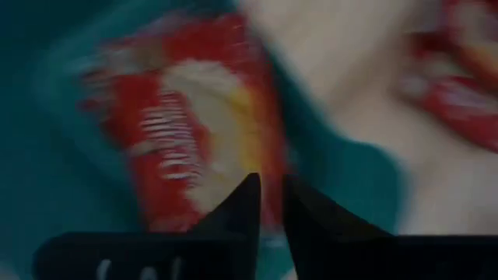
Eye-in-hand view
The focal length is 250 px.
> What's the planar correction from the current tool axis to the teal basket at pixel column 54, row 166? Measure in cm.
left: 15.7 centimeters, then down: 2.6 centimeters
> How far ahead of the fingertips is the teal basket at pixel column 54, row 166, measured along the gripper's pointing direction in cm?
about 7.2 centimeters
